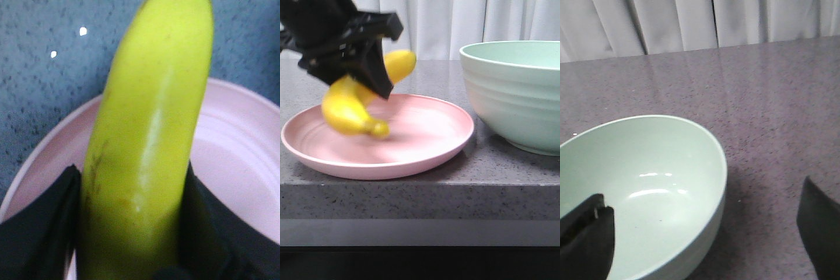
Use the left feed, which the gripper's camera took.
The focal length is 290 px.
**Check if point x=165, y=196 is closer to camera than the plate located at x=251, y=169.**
yes

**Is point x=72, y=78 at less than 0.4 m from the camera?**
yes

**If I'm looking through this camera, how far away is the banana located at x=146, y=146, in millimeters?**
~94 mm

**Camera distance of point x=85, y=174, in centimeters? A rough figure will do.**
~10 cm

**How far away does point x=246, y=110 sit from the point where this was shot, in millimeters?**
~174 mm

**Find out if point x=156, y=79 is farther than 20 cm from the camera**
no

